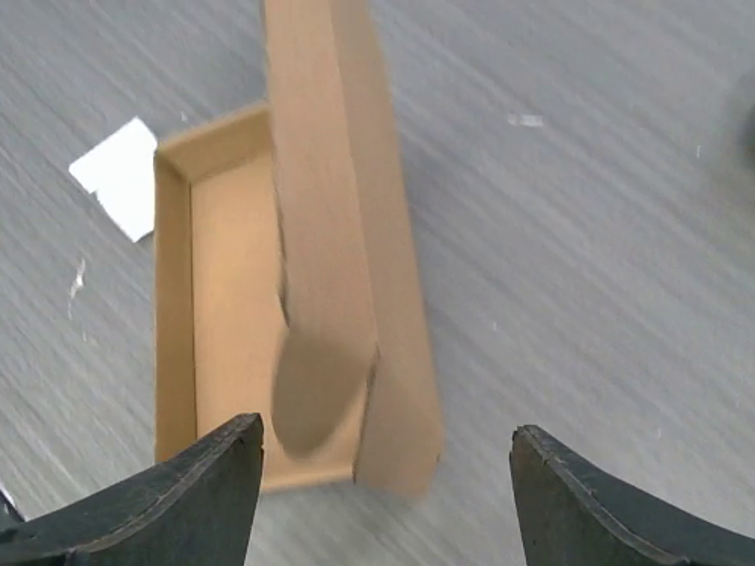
side shift to align with the box at [266, 304]: Left: 6.9 cm.
distance from fingertips to the small white paper scrap at [114, 170]: 30.8 cm.
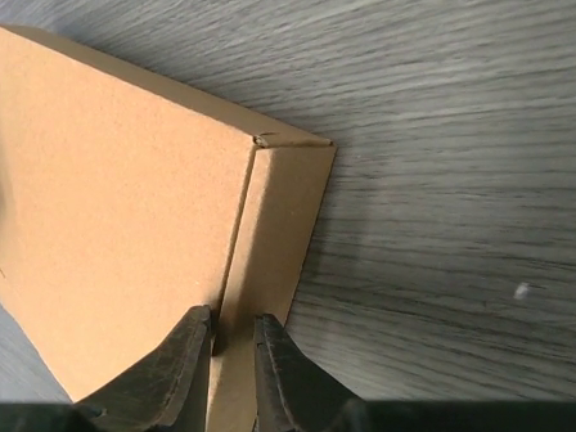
side shift to align with the box at [149, 198]: Left: 2.7 cm.
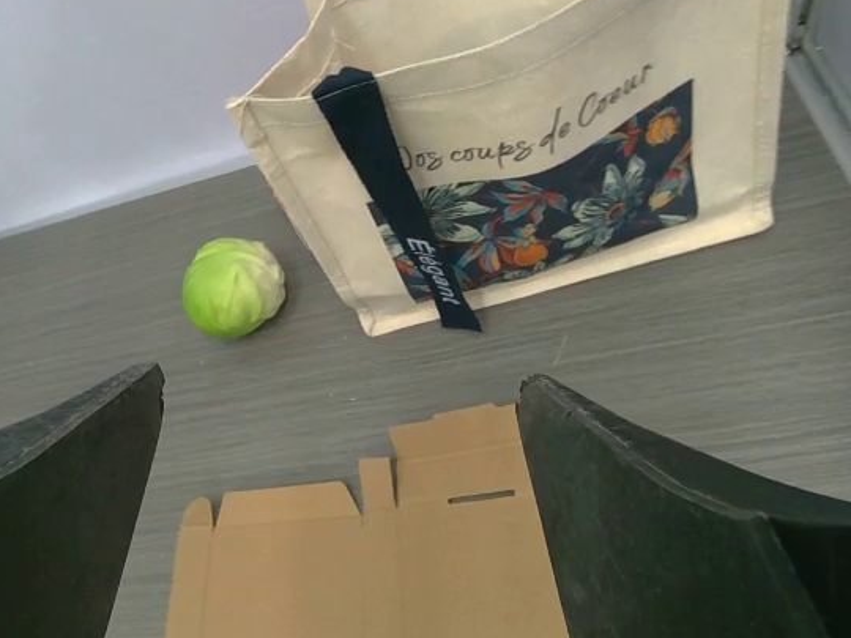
side shift to align with the paper box at [426, 589]: Right: 5.7 cm.
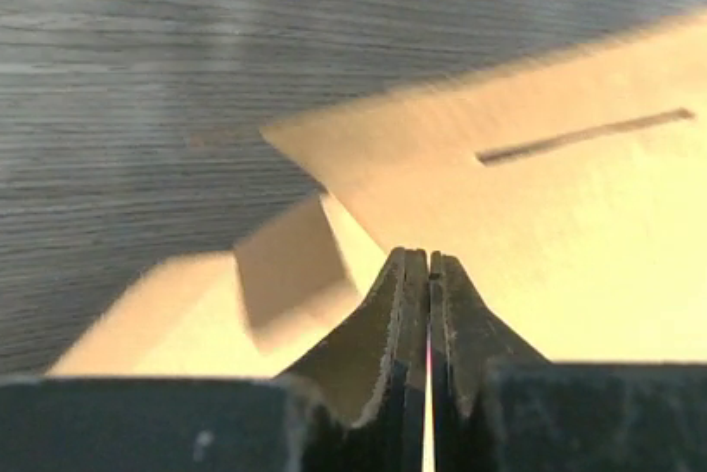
side shift to align with the paper box at [671, 191]: Right: 6.3 cm.
